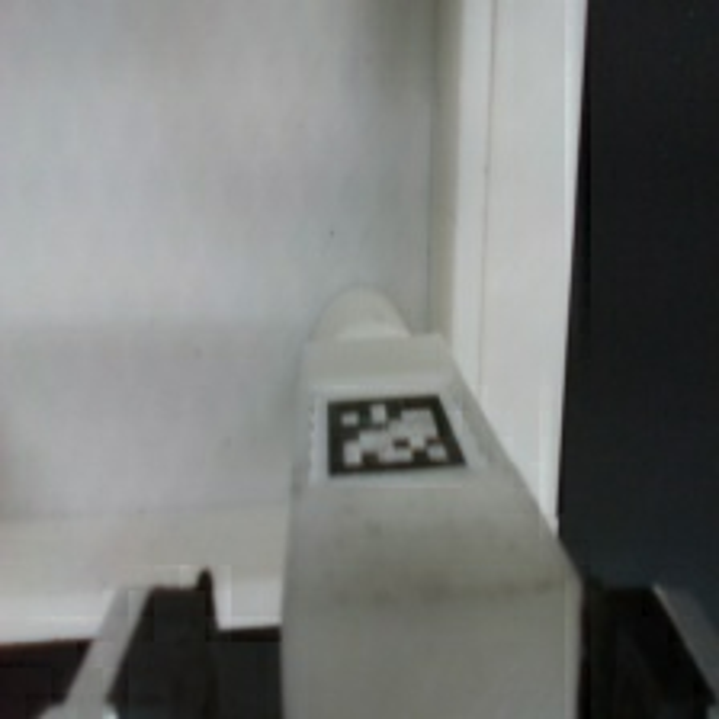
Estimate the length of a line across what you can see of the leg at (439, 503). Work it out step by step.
Real size: about 3.2 cm
Endpoints: (293, 503), (534, 503)
Apparent size = 534 - 293 = 241 px
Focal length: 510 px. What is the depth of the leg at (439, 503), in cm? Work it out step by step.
Depth = focal length * real size / apparent size = 510 * 3.2 / 241 = 6.8 cm
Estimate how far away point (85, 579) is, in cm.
12.1
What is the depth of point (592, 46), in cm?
14.1
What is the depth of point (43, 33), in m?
0.12
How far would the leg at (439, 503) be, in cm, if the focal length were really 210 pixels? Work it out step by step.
Depth = focal length * real size / apparent size = 210 * 3.2 / 241 = 2.8 cm
